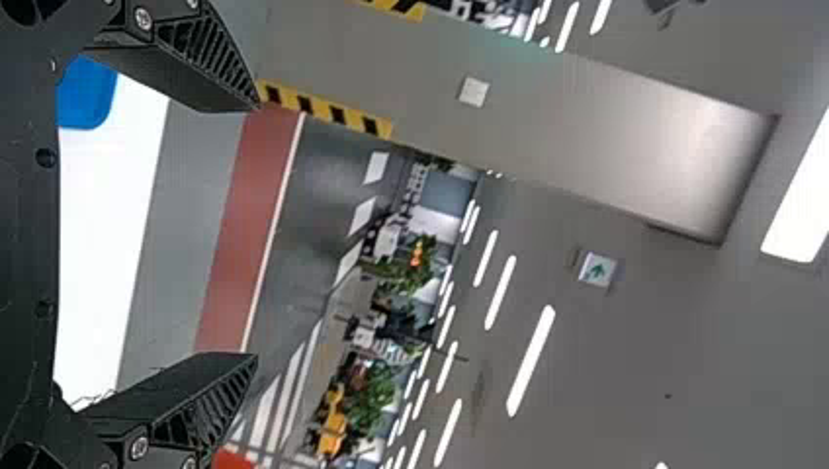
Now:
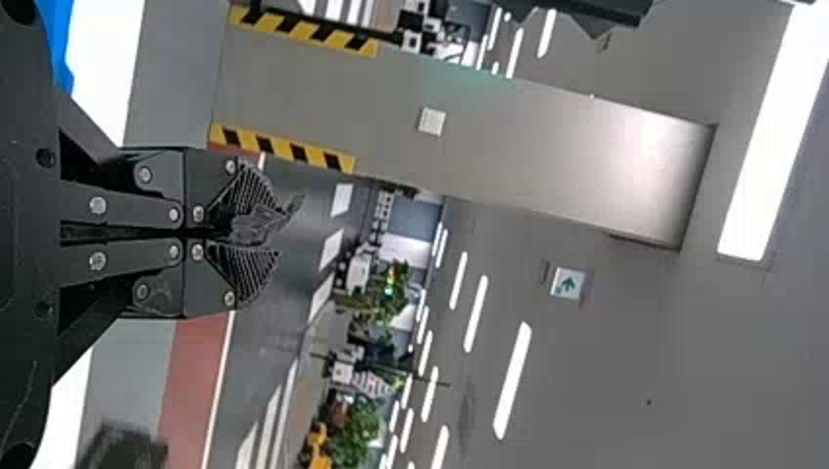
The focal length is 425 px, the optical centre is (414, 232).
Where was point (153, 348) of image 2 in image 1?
[189, 290]
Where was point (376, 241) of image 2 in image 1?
[406, 212]
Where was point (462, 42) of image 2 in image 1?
[512, 13]
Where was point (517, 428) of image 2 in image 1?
[529, 408]
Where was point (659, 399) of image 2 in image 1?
[680, 394]
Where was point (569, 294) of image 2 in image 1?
[598, 280]
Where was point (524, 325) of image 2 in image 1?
[548, 308]
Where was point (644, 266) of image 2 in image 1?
[680, 259]
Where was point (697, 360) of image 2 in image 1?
[724, 359]
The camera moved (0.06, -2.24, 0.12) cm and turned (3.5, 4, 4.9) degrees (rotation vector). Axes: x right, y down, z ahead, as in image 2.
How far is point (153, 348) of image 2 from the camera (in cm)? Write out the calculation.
In image 1: (189, 290)
Lens distortion: small
Corrected for the turn = (189, 290) rotated by (-3.5, -4, -4.9) degrees = (154, 341)
Disparity in y = 341 - 348 = -7 px, too small to triangulate
Depth ≈ 221.9 cm
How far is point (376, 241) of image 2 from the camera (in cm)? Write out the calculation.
In image 1: (406, 212)
Lens distortion: small
Corrected for the turn = (406, 212) rotated by (-3.5, -4, -4.9) degrees = (376, 240)
Disparity in y = 240 - 241 = -1 px, too small to triangulate
Depth ≈ 1156.6 cm
